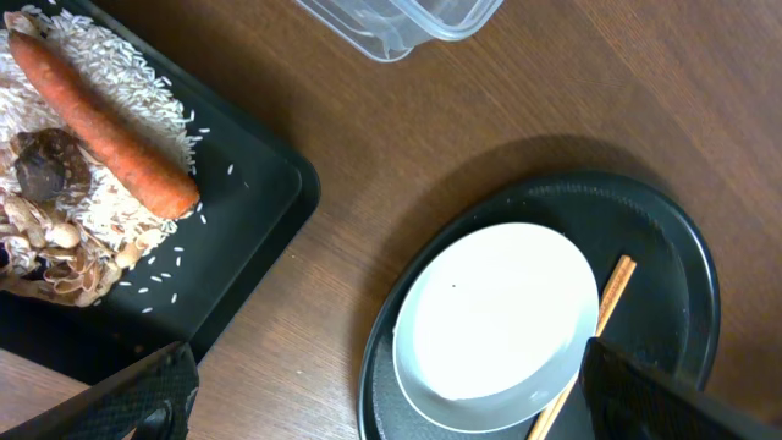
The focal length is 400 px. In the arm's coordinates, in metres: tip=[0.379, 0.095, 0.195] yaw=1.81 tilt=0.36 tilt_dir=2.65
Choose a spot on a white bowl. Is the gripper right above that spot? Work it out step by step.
White bowl: at (497, 318)
Where the gripper would land: (321, 215)
Error right in the image ≈ 0.149 m
Error up in the image ≈ -0.094 m
Image right, in the arm's axes = (cos(yaw), sin(yaw)) = (cos(1.81), sin(1.81)) = (-0.237, 0.972)
Image up, in the arm's axes = (-sin(yaw), cos(yaw)) = (-0.972, -0.237)
Move = error right × image right + error up × image up = 0.149 × (-0.237, 0.972) + (-0.094) × (-0.972, -0.237) = (0.056, 0.167) m
Goal = tip + move = (0.379, 0.095) + (0.056, 0.167) = (0.435, 0.262) m
Length of the move = √(0.056² + 0.167²) = 0.176 m
Lined up (within 0.02 m)? 0.176 ≥ 0.02, so no
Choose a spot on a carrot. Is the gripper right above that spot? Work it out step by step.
Carrot: at (159, 183)
Where the gripper would land: (321, 215)
Error right in the image ≈ -0.094 m
Error up in the image ≈ 0.028 m
Image right, in the arm's axes = (cos(yaw), sin(yaw)) = (cos(1.81), sin(1.81)) = (-0.237, 0.972)
Image up, in the arm's axes = (-sin(yaw), cos(yaw)) = (-0.972, -0.237)
Move = error right × image right + error up × image up = -0.094 × (-0.237, 0.972) + 0.028 × (-0.972, -0.237) = (-0.005, -0.098) m
Goal = tip + move = (0.379, 0.095) + (-0.005, -0.098) = (0.374, -0.003) m
Length of the move = √((-0.005)² + (-0.098)²) = 0.098 m
Lined up (within 0.02 m)? 0.098 ≥ 0.02, so no
